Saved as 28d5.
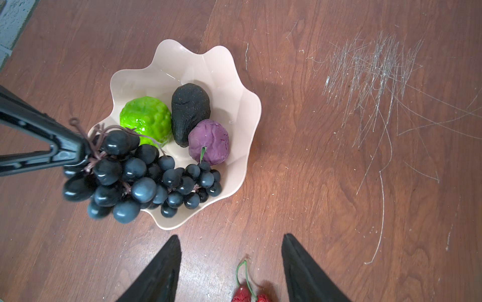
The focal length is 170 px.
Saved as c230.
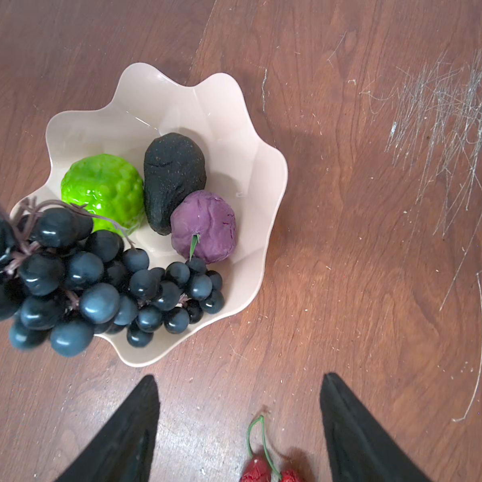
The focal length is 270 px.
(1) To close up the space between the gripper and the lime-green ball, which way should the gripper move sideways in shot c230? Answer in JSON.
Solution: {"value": "left"}
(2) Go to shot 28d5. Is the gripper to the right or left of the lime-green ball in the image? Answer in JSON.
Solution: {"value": "right"}
